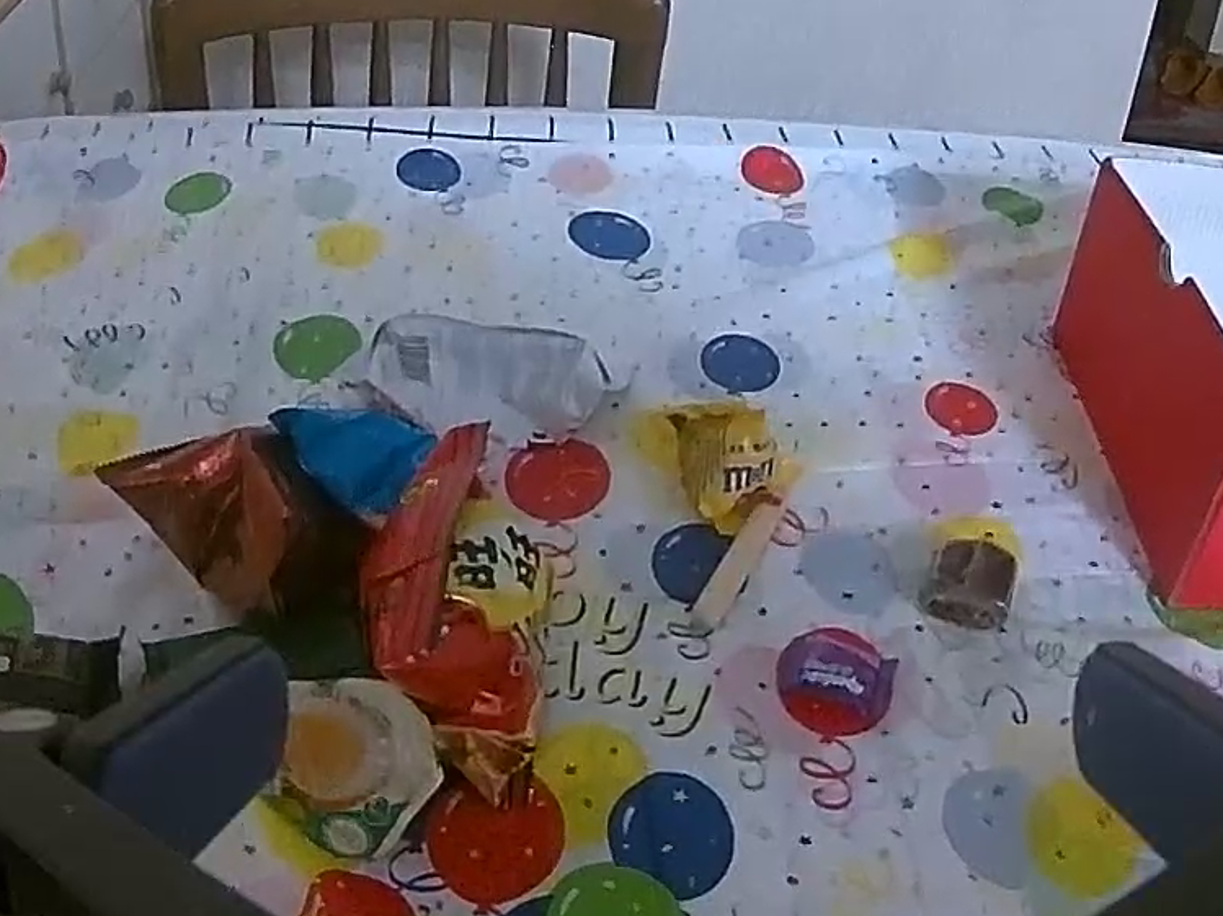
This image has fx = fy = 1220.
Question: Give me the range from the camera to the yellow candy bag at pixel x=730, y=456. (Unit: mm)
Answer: Approx. 486 millimetres.

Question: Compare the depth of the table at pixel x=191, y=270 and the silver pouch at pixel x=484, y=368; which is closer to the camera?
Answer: The silver pouch.

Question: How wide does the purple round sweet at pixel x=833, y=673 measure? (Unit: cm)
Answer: Approx. 4.4 centimetres.

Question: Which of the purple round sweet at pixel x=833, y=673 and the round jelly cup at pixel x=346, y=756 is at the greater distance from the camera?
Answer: The purple round sweet.

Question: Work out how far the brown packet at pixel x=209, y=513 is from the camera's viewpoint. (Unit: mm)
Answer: Approx. 410 millimetres.

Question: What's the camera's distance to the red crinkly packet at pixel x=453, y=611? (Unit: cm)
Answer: Approx. 36.3 centimetres.

